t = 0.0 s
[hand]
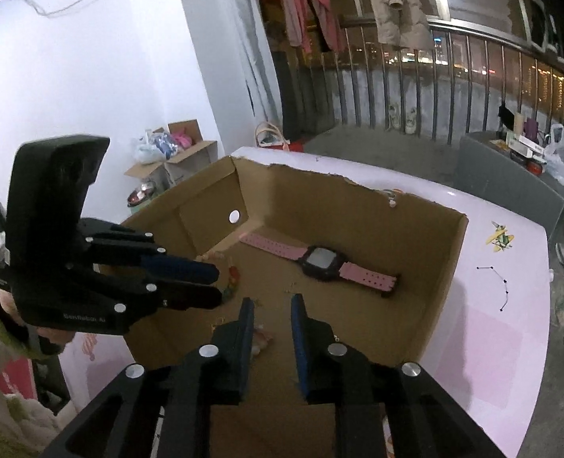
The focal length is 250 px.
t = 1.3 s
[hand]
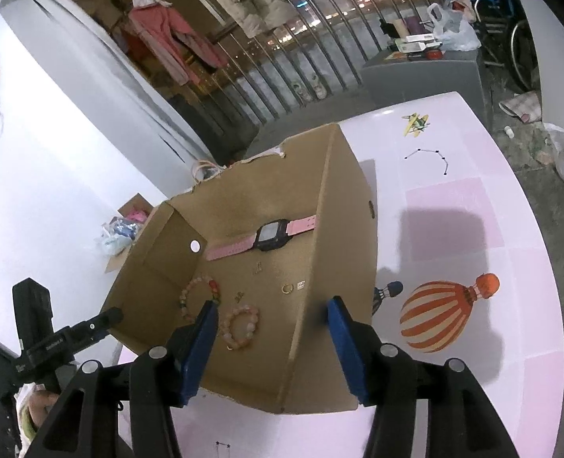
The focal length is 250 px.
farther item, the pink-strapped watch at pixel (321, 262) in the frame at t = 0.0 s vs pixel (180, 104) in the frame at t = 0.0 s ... pixel (180, 104) in the frame at t = 0.0 s
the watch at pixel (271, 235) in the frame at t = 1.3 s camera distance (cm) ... 30.9
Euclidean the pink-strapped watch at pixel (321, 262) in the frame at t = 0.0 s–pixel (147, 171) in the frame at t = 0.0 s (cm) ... 123.9
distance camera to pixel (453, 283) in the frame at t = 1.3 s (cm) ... 16.6
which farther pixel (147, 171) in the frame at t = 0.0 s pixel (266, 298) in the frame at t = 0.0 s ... pixel (147, 171) in the frame at t = 0.0 s
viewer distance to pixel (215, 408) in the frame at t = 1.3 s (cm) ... 20.3
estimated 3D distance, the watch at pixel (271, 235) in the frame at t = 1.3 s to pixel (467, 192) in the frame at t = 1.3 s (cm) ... 24.2
